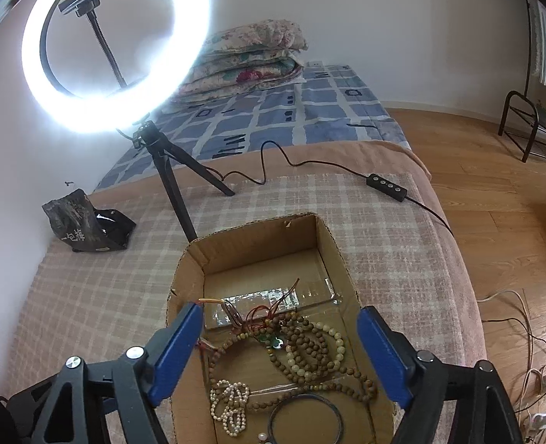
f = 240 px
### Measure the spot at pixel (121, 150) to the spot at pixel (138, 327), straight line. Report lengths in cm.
87.4

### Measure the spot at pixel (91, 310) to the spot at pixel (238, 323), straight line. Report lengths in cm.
29.8

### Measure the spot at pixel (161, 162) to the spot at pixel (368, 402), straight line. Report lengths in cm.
37.1

